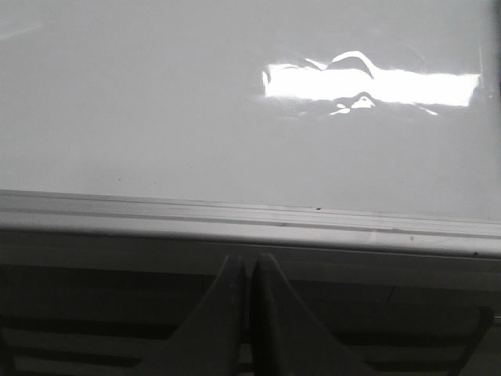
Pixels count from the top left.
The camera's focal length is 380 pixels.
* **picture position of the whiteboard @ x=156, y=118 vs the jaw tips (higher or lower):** higher
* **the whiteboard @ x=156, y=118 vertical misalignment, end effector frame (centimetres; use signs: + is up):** 2.4
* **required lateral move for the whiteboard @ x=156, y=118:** left
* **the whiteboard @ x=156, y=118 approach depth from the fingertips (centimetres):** 11.7
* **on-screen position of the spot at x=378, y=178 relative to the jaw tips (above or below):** above
